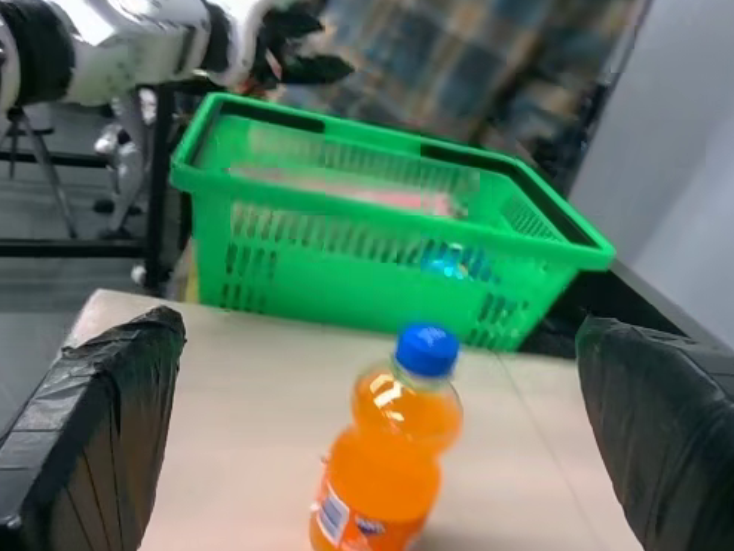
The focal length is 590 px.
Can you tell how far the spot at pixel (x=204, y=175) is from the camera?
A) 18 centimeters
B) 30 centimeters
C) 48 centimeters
C) 48 centimeters
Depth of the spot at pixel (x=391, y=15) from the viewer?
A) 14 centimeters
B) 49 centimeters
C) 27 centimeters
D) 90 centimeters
D) 90 centimeters
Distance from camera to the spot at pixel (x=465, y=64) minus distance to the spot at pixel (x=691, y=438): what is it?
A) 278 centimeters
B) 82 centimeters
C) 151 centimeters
B) 82 centimeters
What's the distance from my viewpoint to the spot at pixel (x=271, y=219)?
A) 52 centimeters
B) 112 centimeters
A) 52 centimeters
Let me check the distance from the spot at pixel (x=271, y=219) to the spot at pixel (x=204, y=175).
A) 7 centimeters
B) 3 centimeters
A) 7 centimeters
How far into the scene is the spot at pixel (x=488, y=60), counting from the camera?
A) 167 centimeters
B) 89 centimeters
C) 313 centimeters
B) 89 centimeters
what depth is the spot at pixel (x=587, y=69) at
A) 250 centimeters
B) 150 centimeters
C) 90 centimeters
C) 90 centimeters
